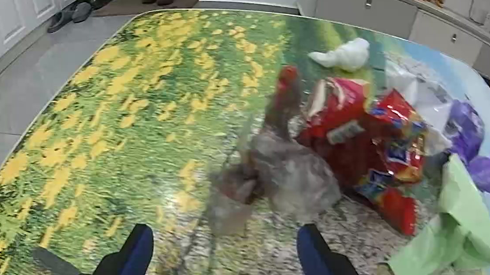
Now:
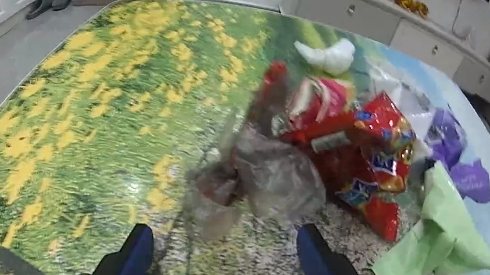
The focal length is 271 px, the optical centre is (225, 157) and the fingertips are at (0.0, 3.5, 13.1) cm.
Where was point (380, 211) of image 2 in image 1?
[398, 205]
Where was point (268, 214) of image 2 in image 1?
[287, 211]
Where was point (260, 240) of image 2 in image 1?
[279, 236]
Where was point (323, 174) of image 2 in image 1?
[337, 173]
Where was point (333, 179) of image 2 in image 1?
[349, 175]
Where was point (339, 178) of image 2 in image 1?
[355, 174]
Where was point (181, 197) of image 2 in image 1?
[206, 198]
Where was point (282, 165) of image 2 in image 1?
[298, 165]
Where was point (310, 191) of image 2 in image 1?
[325, 188]
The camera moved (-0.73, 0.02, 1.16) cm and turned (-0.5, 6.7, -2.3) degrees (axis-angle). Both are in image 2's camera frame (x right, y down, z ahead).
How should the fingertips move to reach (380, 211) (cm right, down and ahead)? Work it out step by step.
Match in image 1: (398, 205)
Lens distortion: too large to triangulate
Estimated depth ≈ 13.7 cm
Right of the camera ≈ 9.0 cm
Down from the camera ≈ 3.1 cm
Offset = (right, down, depth) − fingertips = (9.0, 3.1, 13.7) − (0.0, 3.5, 13.1) = (9.0, -0.4, 0.6) cm
Between the fingers? no
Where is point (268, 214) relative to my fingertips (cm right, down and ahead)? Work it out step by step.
Match in image 1: (287, 211)
Lens distortion: small
Corrected for the turn = (287, 211) rotated by (0.5, -6.7, 2.3) degrees = (252, 209)
Disparity in x = 252 − 268 = -16 px
Pixels from centre = 252 − 225 = 27 px
Depth = (focal length × move right − pixels from centre × move ahead) ÷ disparity = (271 × (-0.73) − 27 × 1.16) ÷ (-16) = (-197.83 − 31.32) ÷ (-16) = -229.15 ÷ (-16) = 14.3 cm
Right of the camera = (x − centre x) × depth ÷ focal length = (268 − 225) × 14.3 ÷ 271 = 2.3 cm
Down from the camera = (y − centre y) × depth ÷ focal length = (214 − 157) × 14.3 ÷ 271 = 3.0 cm
Offset = (right, down, depth) − fingertips = (2.3, 3.0, 14.3) − (0.0, 3.5, 13.1) = (2.3, -0.5, 1.2) cm
Between the fingers? maybe
